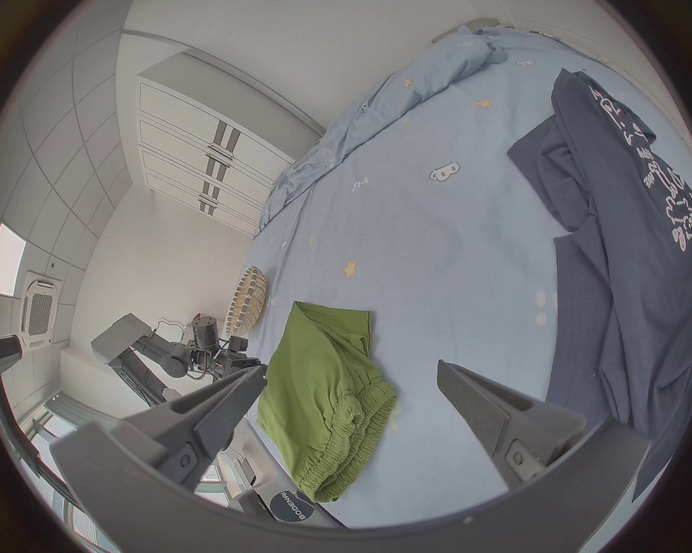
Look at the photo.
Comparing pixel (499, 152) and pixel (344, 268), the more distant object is pixel (344, 268).
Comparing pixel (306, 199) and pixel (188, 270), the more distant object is pixel (188, 270).
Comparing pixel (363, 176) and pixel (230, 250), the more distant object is pixel (230, 250).
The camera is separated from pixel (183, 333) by 250.2 cm.
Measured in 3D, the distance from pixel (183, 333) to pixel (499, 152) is 394.9 cm.
